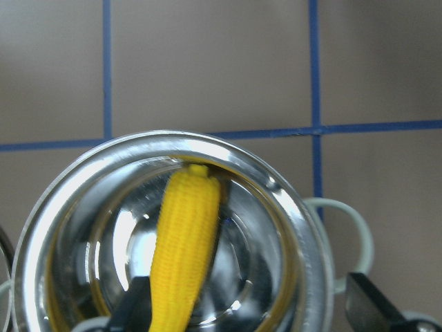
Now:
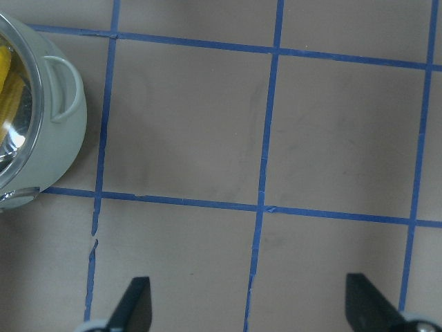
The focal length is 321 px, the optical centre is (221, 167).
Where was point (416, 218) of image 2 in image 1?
out of view
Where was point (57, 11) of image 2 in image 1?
[240, 112]
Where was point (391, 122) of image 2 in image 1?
out of view
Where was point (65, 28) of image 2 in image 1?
[253, 131]
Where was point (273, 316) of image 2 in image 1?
out of view
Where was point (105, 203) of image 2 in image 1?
out of view
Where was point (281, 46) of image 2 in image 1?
out of view
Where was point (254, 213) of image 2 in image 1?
out of view
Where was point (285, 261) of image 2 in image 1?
out of view
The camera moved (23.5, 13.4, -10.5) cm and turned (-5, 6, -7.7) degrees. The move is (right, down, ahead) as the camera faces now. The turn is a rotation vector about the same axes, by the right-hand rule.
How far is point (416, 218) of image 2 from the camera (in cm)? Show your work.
In image 1: out of view, so can't triangulate
Depth ≈ 49.4 cm
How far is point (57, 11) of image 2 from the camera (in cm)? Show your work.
In image 1: (240, 112)
Lens distortion: small
With the camera's turn undone = (240, 112) rotated by (5, -6, 7.7) degrees = (216, 84)
Parallax in x = 216 - 57 = 159 px
Pixels from centre = 216 - 221 = -5 px
Depth = (focal length * move right - pixels from centre * move ahead) / parallax = (321 * 23.5 - (-5) * (-10.5)) / 159 = (7543.5 - 52.5) / 159 = 7491 / 159 = 47.1 cm
